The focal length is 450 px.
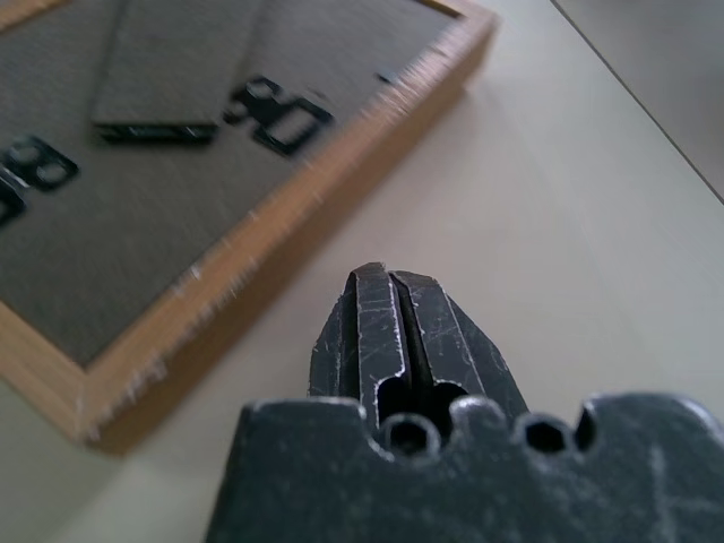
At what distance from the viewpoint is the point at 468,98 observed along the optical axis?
170mm

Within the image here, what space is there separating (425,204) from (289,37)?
72mm

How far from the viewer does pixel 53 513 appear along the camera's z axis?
0.284ft

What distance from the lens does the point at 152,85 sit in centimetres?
12.6

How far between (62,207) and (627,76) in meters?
0.216

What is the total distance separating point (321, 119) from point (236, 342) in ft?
0.219

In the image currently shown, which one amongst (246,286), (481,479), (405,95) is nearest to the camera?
(481,479)

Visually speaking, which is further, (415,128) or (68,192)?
(415,128)

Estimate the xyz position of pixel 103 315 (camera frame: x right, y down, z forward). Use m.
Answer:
(-0.054, 0.009, 0.095)

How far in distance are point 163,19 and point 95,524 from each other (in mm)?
145

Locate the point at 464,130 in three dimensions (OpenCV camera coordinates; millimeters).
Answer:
(39, -51, 160)

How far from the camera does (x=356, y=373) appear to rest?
65mm

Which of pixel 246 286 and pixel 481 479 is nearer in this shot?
pixel 481 479

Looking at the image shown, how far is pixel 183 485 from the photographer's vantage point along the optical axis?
92 millimetres

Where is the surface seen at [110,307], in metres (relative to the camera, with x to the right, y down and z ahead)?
(-0.053, 0.008, 0.096)

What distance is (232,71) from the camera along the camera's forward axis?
13.2 cm

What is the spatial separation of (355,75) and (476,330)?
10.0cm

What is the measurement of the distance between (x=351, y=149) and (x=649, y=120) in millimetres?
131

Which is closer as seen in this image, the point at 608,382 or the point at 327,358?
the point at 327,358

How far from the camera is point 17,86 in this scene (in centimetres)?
13.0

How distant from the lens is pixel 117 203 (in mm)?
108

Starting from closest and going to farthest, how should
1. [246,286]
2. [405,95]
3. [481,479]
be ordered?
1. [481,479]
2. [246,286]
3. [405,95]

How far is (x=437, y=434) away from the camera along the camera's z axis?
60mm
